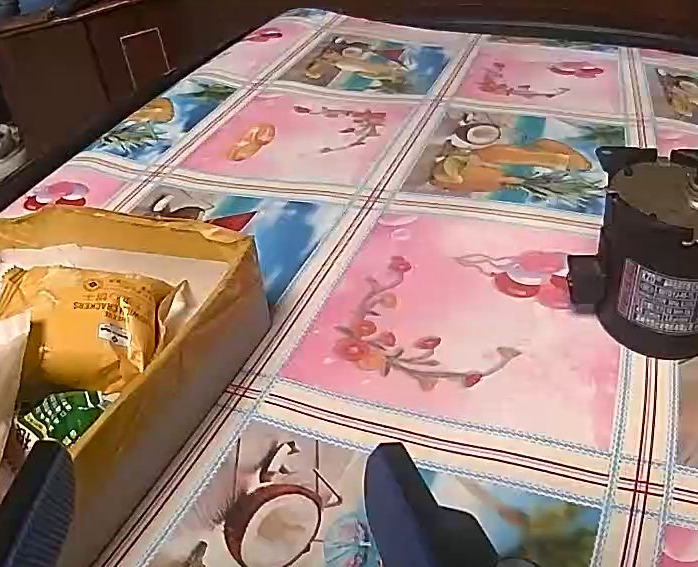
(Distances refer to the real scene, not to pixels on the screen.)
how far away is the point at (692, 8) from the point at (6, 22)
169.3 centimeters.
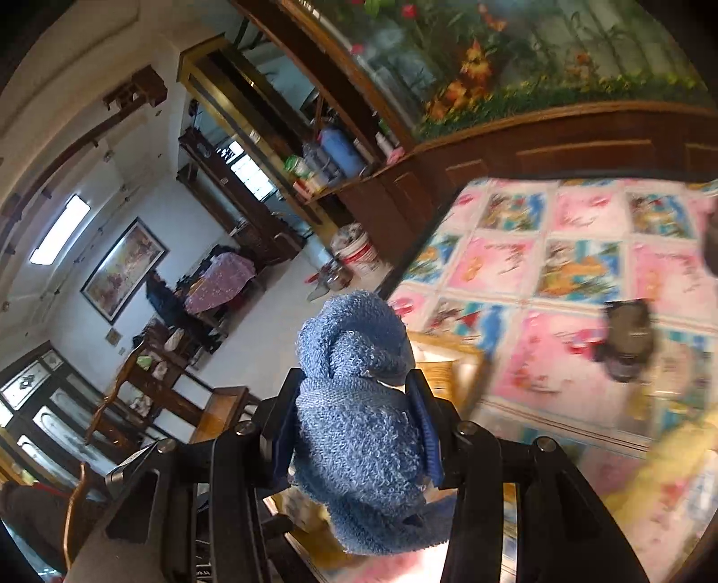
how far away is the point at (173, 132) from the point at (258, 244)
220.0 centimeters.
